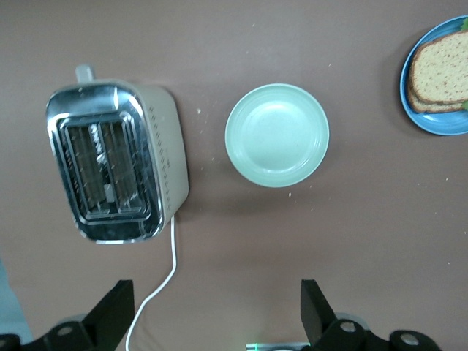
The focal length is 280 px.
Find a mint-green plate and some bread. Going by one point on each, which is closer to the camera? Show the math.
Mint-green plate: pixel (276, 135), depth ≈ 56.2 cm
Bread: pixel (439, 65), depth ≈ 47.2 cm
Comparison: 47.2 < 56.2
Answer: bread
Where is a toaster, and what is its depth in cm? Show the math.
Position in the image: (114, 131)
Opposite edges: (102, 80), (140, 241)
Size in the image = √((140 − 102)² + (241 − 80)²) = 165 px
Actual size ≈ 24.5 cm
Depth = focal length × actual size ÷ size in the image = 280 × 24.5 ÷ 165 = 41.6 cm
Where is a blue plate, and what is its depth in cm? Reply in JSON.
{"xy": [450, 123], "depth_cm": 52.6}
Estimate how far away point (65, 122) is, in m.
0.407
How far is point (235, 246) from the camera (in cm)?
64.1
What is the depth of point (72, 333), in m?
0.102
